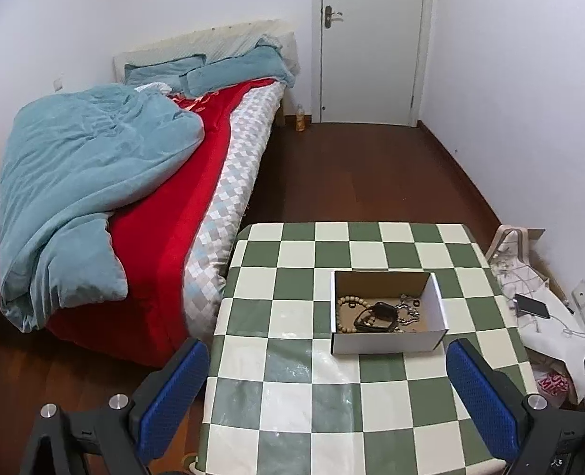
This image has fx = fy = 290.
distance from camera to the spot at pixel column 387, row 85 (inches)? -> roughly 81.5 inches
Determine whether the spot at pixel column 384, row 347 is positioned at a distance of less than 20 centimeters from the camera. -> no
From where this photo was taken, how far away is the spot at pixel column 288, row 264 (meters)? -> roughly 0.587 meters
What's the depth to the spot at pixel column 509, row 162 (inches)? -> roughly 42.3 inches
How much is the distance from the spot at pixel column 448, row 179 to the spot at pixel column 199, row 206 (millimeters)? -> roughly 1580 millimeters
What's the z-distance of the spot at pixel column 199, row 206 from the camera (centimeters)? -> roughly 69.3 centimeters
